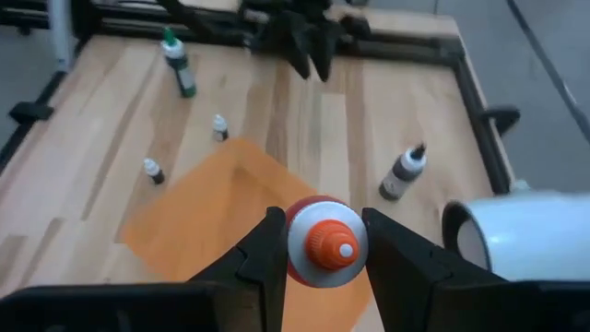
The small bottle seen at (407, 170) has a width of 32mm.
